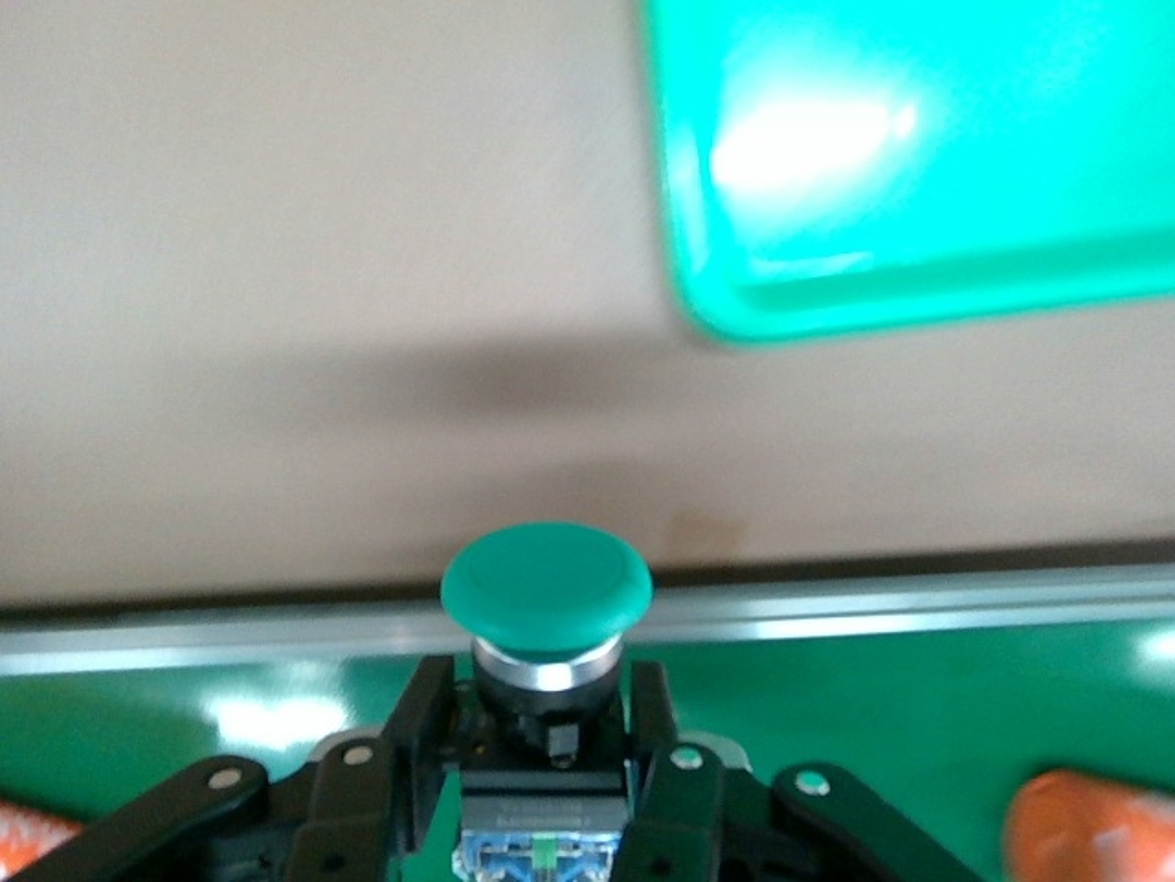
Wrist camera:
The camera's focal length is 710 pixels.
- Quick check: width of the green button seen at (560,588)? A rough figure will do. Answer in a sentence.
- My estimate is 4 centimeters.
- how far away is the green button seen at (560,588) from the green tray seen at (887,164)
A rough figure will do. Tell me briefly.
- Just about 19 centimeters.
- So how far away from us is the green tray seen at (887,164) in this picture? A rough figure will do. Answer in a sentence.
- It's 24 centimeters away.
